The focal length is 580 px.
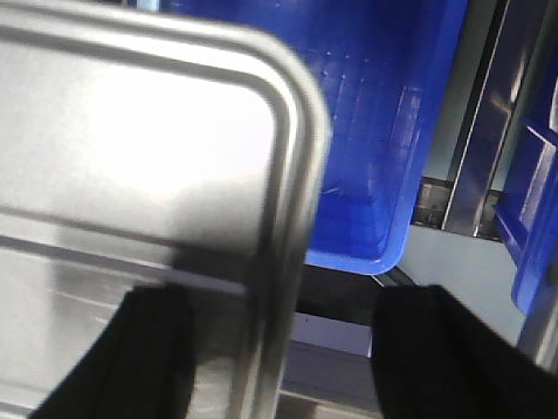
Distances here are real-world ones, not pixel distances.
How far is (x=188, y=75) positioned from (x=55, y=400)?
2.32 inches

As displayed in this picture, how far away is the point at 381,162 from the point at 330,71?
0.112 m

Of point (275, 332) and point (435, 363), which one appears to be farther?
point (275, 332)

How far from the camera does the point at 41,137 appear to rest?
0.372 feet

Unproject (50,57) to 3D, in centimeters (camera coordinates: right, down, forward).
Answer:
(-4.3, -2.9, 10.8)

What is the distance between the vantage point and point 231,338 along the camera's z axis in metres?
0.122

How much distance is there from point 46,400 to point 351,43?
0.567m

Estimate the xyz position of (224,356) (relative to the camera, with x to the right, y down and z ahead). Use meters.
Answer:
(-0.011, 0.030, 0.123)

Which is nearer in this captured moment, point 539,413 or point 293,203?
point 539,413

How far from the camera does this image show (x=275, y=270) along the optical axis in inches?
4.64

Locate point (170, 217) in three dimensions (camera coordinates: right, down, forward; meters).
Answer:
(-0.022, 0.001, 0.116)

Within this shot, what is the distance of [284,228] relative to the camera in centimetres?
11.5

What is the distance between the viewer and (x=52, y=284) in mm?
124

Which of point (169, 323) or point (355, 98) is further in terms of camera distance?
point (355, 98)

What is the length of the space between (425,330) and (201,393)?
2.16 inches

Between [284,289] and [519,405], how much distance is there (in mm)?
54

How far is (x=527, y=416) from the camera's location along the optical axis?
0.235ft

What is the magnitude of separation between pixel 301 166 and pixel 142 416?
53mm

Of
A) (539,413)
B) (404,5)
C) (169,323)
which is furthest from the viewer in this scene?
(404,5)

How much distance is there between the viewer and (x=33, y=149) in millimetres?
114

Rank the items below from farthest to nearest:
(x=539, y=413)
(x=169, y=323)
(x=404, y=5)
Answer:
(x=404, y=5), (x=169, y=323), (x=539, y=413)

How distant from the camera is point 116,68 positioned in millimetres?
108

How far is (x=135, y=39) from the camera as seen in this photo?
10.4 centimetres
